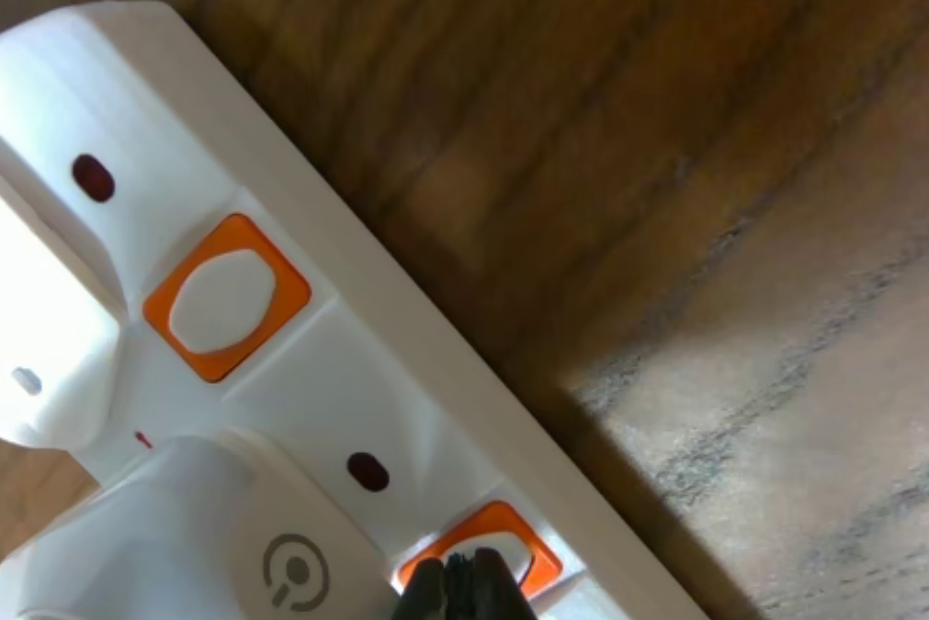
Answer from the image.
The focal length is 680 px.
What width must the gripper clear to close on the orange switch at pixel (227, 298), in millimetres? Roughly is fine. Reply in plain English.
It's about 16 mm across.
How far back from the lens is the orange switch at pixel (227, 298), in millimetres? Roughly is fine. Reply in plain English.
Depth: 95 mm.
